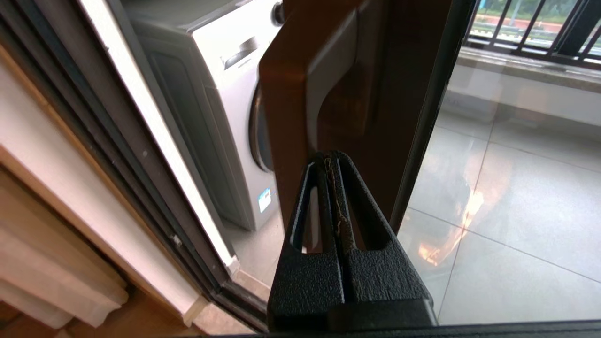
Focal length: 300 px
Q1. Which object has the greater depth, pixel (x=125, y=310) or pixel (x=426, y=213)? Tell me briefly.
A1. Pixel (x=426, y=213) is the farther one.

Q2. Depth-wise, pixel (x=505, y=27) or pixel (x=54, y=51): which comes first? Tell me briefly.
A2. The nearer one is pixel (x=54, y=51).

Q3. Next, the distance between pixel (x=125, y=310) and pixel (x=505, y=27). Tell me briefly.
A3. The distance is about 238.8 centimeters.

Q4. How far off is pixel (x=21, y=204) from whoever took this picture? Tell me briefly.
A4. 75.6 centimeters.

